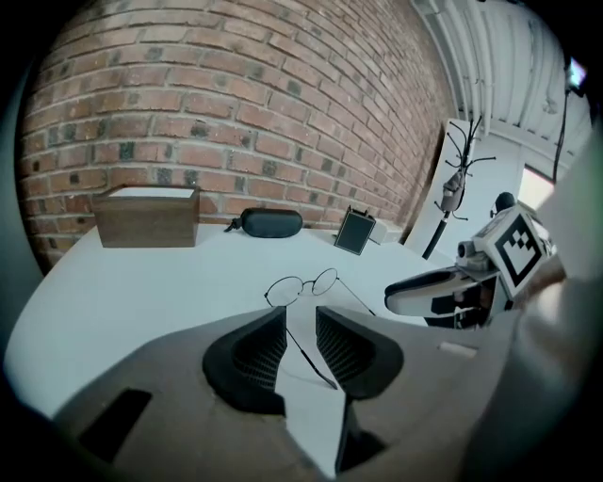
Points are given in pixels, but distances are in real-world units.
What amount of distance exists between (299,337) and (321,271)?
159 millimetres

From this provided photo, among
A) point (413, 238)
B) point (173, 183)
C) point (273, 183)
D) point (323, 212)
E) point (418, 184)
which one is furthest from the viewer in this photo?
point (413, 238)

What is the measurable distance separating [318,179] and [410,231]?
1432mm

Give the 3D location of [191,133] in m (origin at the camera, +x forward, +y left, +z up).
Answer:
(0.227, 0.246, 0.235)

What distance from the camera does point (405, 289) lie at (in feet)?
0.469

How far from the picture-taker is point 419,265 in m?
0.529

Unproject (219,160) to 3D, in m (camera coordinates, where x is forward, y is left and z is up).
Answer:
(0.291, 0.199, 0.188)

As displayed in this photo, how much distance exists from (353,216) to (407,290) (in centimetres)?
27.9

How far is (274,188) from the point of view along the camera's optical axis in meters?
0.402

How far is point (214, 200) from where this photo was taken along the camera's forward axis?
329mm

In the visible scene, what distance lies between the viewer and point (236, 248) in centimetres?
28.8

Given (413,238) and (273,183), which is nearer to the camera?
(273,183)

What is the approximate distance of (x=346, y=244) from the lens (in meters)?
0.421

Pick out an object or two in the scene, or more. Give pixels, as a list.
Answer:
- glasses [301,285]

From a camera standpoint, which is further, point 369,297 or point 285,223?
point 285,223

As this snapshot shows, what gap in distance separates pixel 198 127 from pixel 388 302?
18.73 inches

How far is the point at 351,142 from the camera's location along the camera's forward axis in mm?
452

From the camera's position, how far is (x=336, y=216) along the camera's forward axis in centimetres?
60.2
